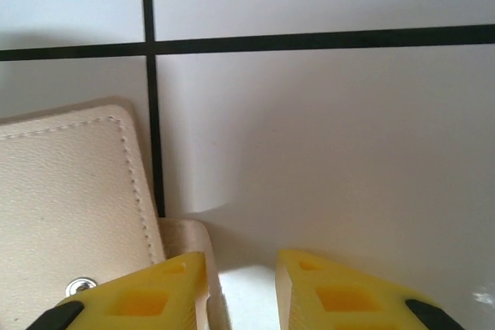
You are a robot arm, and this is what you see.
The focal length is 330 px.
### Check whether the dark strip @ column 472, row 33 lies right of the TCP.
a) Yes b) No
a)

